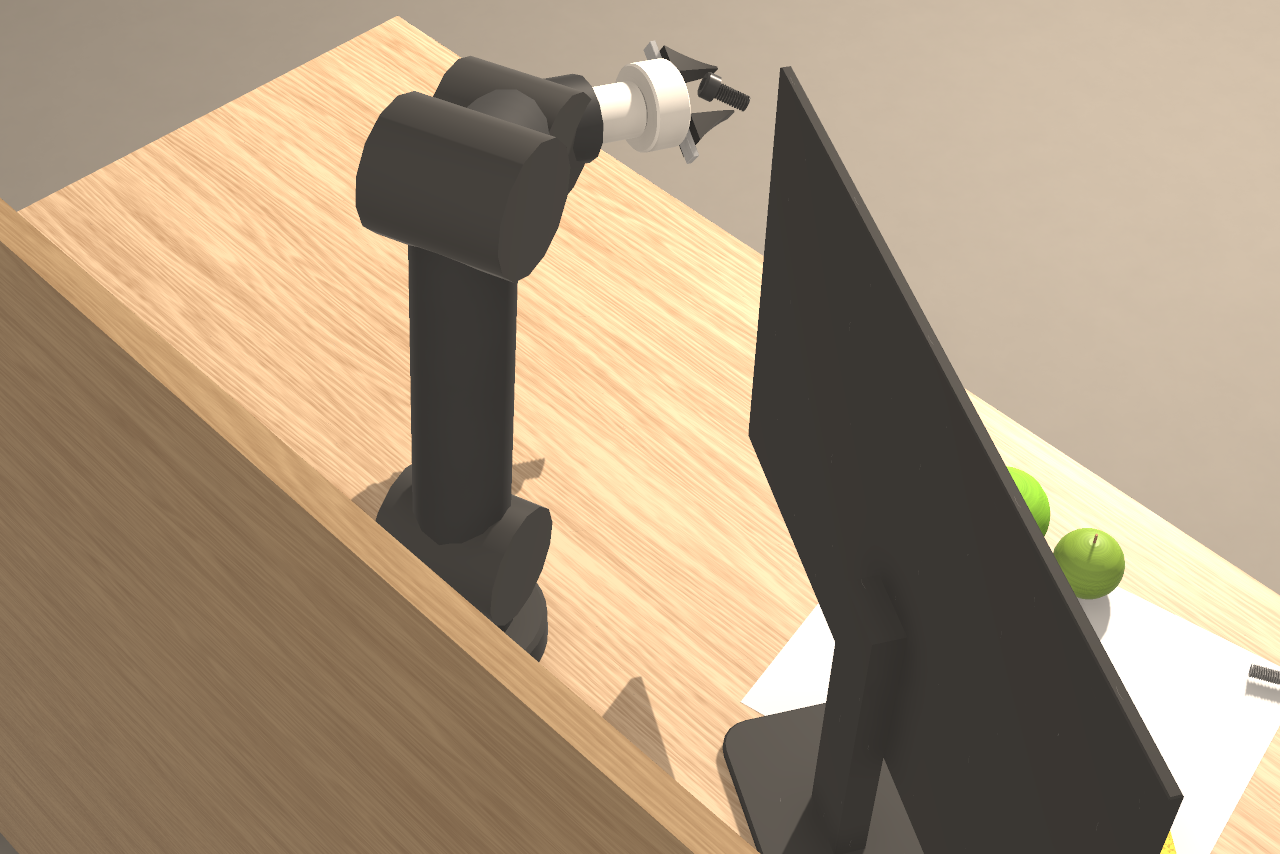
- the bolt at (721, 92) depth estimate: 6 ft
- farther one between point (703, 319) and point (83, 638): Point (703, 319)
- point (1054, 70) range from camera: 11 ft
